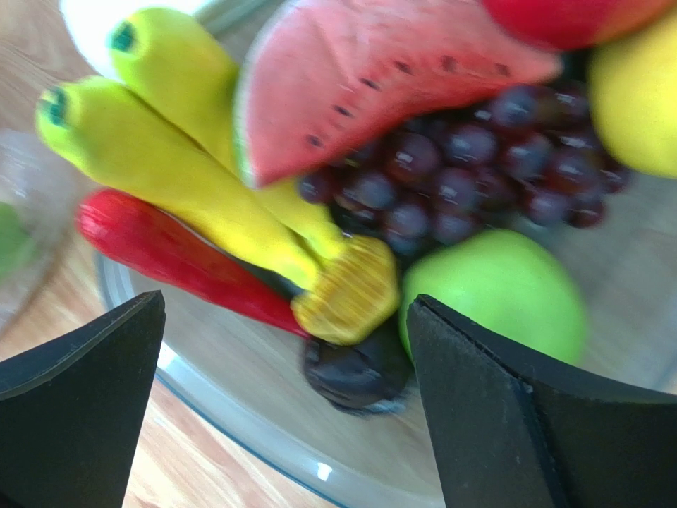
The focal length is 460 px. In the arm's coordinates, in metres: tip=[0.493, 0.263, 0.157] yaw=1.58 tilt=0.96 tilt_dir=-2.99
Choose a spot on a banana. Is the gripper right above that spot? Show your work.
Banana: pixel (100, 125)
Spot straight below the gripper: (315, 297)
Error right in the image ≈ -0.058 m
Error up in the image ≈ 0.060 m
Image right, in the arm's axes = (cos(yaw), sin(yaw)) = (cos(1.58), sin(1.58)) = (-0.009, 1.000)
Image up, in the arm's axes = (-sin(yaw), cos(yaw)) = (-1.000, -0.009)
Move = error right × image right + error up × image up = -0.058 × (-0.009, 1.000) + 0.060 × (-1.000, -0.009) = (-0.059, -0.059) m
Goal = tip + move = (0.493, 0.263) + (-0.059, -0.059) = (0.434, 0.204) m
Distance to move = √((-0.059)² + (-0.059)²) = 0.083 m
Lined up (within 0.02 m)? 0.083 ≥ 0.02, so no
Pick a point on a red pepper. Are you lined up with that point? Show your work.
Red pepper: pixel (135, 233)
Spot straight below the gripper: (315, 297)
Error right in the image ≈ -0.078 m
Error up in the image ≈ 0.030 m
Image right, in the arm's axes = (cos(yaw), sin(yaw)) = (cos(1.58), sin(1.58)) = (-0.009, 1.000)
Image up, in the arm's axes = (-sin(yaw), cos(yaw)) = (-1.000, -0.009)
Move = error right × image right + error up × image up = -0.078 × (-0.009, 1.000) + 0.030 × (-1.000, -0.009) = (-0.029, -0.078) m
Goal = tip + move = (0.493, 0.263) + (-0.029, -0.078) = (0.464, 0.185) m
Distance to move = √((-0.029)² + (-0.078)²) = 0.083 m
Lined up (within 0.02 m)? 0.083 ≥ 0.02, so no
